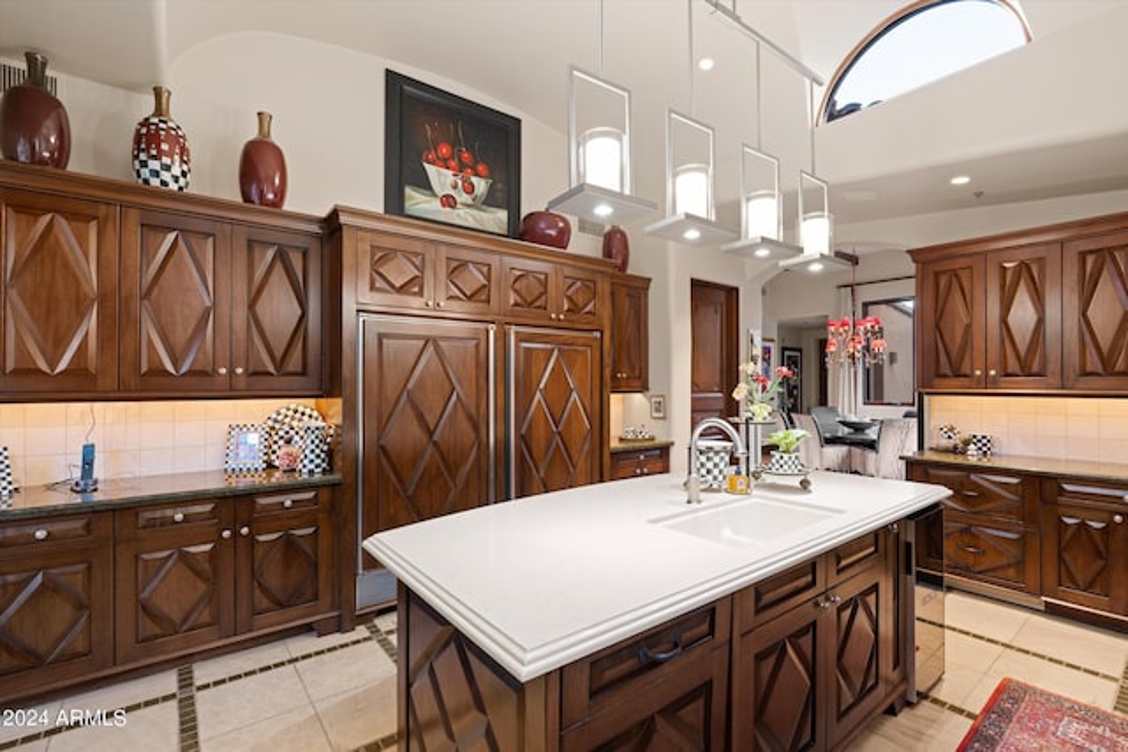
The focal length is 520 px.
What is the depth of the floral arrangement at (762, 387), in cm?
242.4
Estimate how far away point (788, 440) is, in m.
2.514
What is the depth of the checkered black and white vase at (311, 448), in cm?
302.9
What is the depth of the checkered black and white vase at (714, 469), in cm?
231.4
